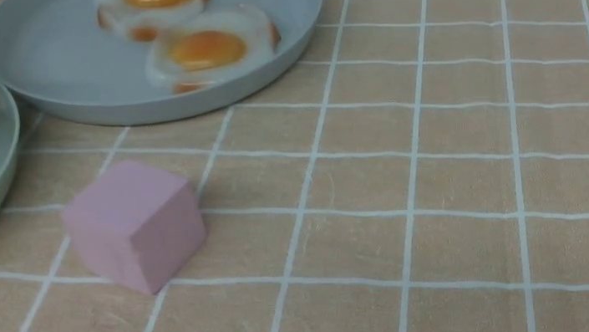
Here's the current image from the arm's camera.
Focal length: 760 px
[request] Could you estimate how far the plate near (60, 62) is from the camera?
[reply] ~17 in
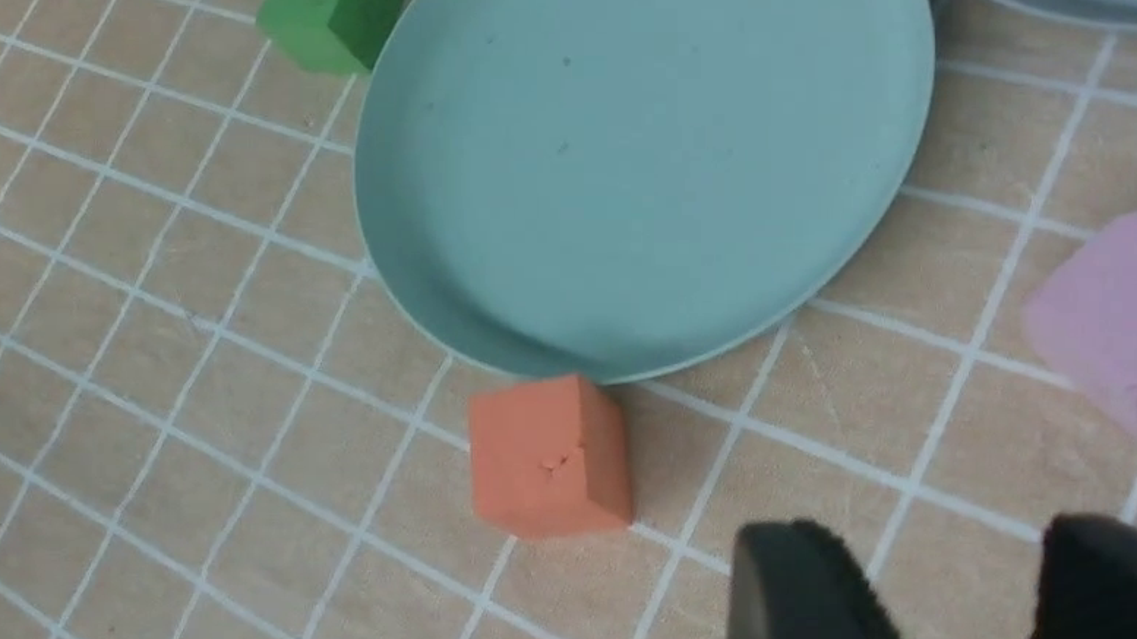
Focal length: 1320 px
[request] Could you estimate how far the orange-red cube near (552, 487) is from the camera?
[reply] ~14 in
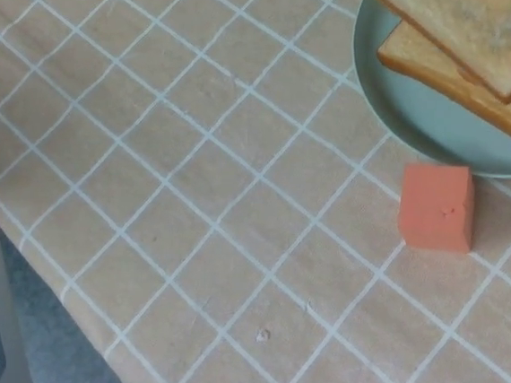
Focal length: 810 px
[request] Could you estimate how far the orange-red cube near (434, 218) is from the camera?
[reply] ~16 in
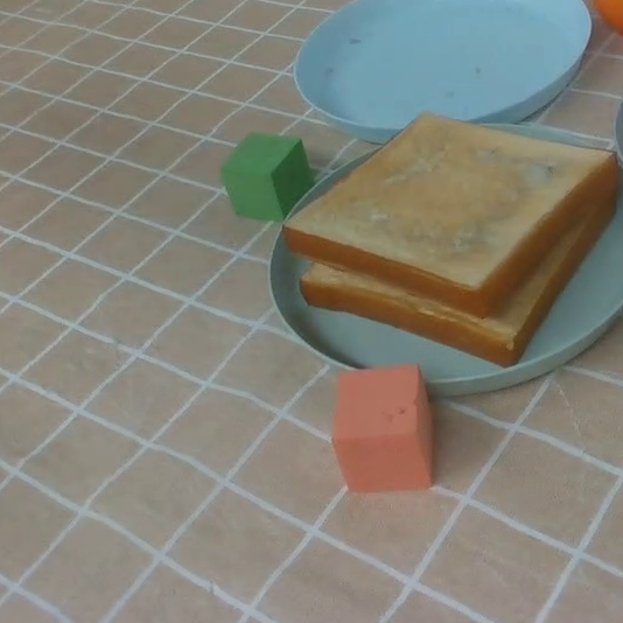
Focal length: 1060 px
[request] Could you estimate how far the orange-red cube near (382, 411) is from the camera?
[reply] ~16 in
